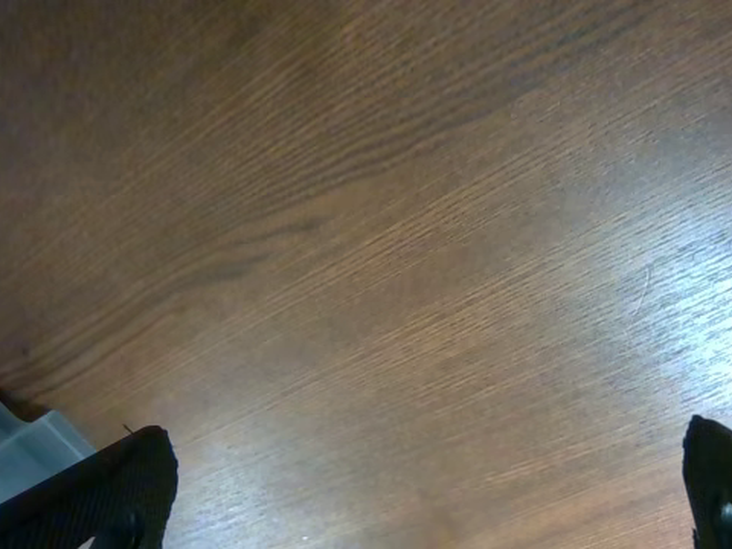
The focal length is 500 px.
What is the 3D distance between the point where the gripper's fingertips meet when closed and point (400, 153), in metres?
0.164

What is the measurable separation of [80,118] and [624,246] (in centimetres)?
27.4

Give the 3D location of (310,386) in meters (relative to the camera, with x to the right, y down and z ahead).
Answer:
(-0.031, 0.065, 0.292)

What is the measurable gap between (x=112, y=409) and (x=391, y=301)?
0.655 feet

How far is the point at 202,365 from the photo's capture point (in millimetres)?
301

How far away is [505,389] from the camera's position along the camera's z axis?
268mm

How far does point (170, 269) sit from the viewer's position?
0.918 ft

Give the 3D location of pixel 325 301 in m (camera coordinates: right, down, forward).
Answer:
(-0.021, 0.014, 0.268)

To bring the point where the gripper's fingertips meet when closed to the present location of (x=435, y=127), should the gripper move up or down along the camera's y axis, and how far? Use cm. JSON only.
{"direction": "up", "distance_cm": 10.2}

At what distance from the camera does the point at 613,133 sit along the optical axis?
0.685 feet

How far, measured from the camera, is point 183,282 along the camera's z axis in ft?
0.922

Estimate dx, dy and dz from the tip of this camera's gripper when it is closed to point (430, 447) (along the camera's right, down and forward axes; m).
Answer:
(0.031, 0.068, 0.197)

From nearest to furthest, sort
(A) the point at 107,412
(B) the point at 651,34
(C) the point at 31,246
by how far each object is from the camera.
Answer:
(B) the point at 651,34 → (C) the point at 31,246 → (A) the point at 107,412

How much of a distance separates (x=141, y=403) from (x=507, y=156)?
0.867ft

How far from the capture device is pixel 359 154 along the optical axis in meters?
0.235

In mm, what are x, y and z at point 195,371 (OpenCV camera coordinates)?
(-100, 57, 303)

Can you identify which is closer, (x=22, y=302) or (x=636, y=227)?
(x=636, y=227)

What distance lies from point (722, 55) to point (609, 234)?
8.5 cm

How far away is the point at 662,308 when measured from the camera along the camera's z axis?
233 millimetres

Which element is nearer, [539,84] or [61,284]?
[539,84]

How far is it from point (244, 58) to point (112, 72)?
0.067 metres

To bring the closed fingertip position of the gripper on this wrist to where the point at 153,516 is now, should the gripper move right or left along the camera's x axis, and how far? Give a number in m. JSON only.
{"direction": "left", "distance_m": 0.046}

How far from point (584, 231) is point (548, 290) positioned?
35 mm

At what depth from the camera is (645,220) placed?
0.720 feet

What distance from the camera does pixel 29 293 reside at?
1.000 ft

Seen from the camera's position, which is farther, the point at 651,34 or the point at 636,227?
the point at 636,227

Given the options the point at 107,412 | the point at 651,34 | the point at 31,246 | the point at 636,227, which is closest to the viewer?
the point at 651,34
